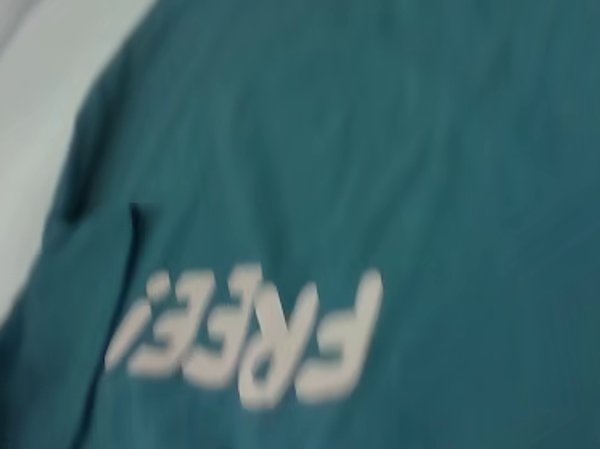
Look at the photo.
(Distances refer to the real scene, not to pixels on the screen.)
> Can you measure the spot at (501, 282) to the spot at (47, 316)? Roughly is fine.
289 mm
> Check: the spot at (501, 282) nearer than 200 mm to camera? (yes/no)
No
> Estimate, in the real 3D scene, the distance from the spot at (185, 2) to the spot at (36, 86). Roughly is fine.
224 mm
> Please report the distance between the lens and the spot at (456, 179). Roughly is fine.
367 mm
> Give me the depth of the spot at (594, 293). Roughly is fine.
293 mm
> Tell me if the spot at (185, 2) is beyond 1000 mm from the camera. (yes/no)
No
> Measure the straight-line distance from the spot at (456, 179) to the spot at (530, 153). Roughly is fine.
33 mm
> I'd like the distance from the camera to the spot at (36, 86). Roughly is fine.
841 mm
